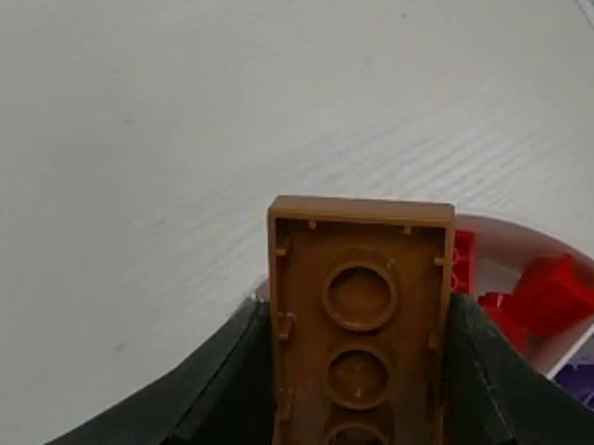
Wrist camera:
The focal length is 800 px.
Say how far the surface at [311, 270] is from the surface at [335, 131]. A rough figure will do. Estimated: 0.19 m.
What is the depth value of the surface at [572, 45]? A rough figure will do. 0.32 m or so.
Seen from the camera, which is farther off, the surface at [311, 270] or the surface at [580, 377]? the surface at [580, 377]
